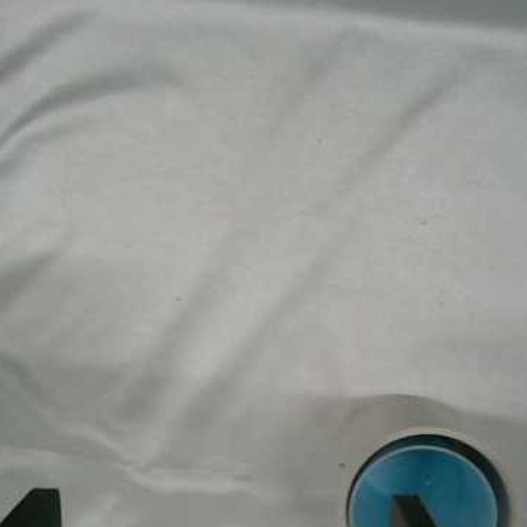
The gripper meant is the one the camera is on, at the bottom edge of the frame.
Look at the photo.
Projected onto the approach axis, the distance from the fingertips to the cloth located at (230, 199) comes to 222 millimeters.
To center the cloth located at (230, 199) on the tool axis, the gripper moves 11 millimeters to the left and 116 millimeters up.
